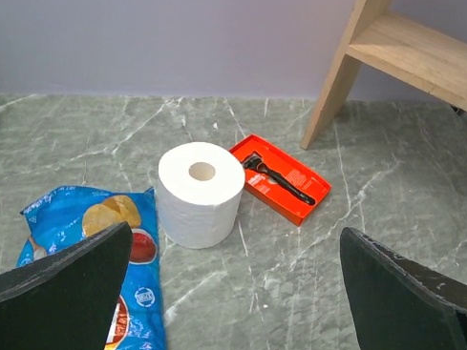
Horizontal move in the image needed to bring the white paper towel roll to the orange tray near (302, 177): right.
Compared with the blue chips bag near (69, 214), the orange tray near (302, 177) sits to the right in the photo.
